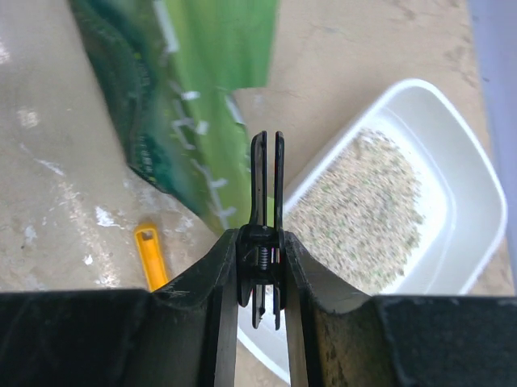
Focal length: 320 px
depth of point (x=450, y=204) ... 473 millimeters
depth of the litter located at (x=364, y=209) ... 419 millimeters
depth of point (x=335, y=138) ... 373 millimeters
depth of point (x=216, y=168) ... 172 millimeters
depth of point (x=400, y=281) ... 471 millimeters
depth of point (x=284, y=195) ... 355 millimeters
